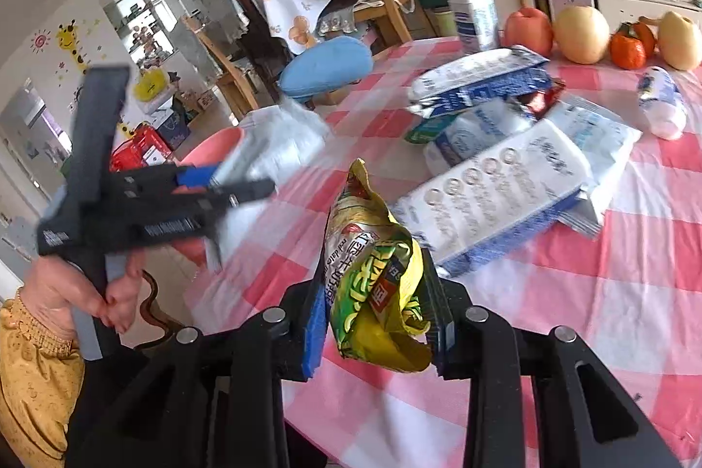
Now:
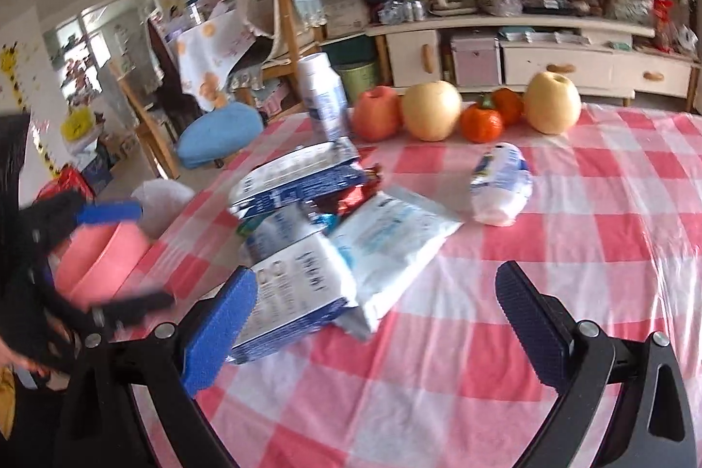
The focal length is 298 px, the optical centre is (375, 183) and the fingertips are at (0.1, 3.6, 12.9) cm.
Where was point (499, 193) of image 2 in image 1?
[668, 107]
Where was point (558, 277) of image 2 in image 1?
out of view
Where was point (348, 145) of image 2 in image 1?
[530, 52]
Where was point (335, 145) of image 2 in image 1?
[515, 51]
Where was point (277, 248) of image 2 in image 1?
[484, 143]
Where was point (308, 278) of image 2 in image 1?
[549, 162]
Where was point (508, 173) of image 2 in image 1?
[667, 93]
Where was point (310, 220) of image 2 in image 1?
[522, 113]
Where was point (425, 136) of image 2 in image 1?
[579, 57]
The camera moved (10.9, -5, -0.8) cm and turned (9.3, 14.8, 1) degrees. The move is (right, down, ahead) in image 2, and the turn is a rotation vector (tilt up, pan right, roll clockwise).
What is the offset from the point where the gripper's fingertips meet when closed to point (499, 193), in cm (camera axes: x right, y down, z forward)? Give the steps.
In image 1: (668, 107)
Lens distortion: too large to triangulate
Depth by eye ~ 24.6 cm
Right of the camera ~ 10.9 cm
Down from the camera ~ 0.9 cm
From the fingertips = (right, down, depth) - fingertips = (10.9, 0.9, 24.6) - (0.1, 3.6, 12.9) = (10.8, -2.7, 11.7) cm
Would the fingertips close on that exact spot? no
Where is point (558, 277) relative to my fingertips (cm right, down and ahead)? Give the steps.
In image 1: out of view, so can't triangulate
Depth by eye ~ 19.3 cm
Right of the camera ~ 14.4 cm
Down from the camera ~ 7.4 cm
From the fingertips = (right, down, depth) - fingertips = (14.4, 7.4, 19.3) - (0.1, 3.6, 12.9) = (14.3, 3.8, 6.4) cm
Would the fingertips close on that exact spot? no
